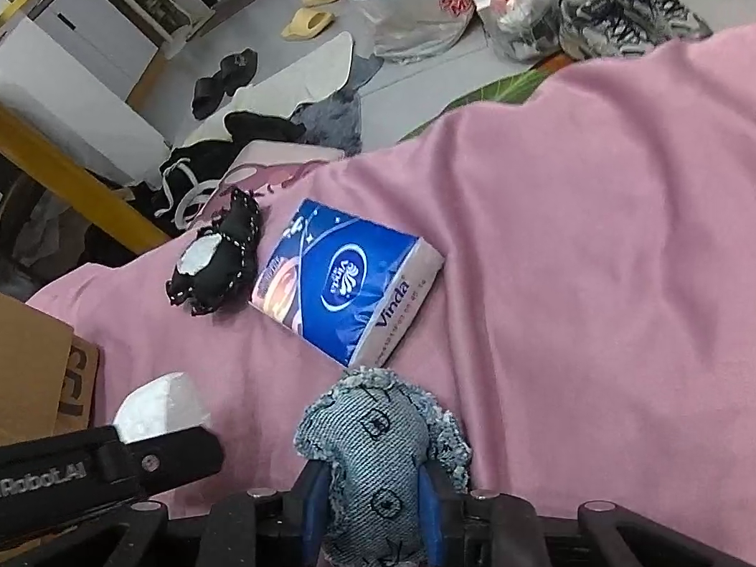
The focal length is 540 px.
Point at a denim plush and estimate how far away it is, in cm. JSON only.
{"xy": [377, 463], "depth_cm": 12.8}
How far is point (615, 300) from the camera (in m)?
0.155
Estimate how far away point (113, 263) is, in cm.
118.0
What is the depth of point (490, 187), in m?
0.203
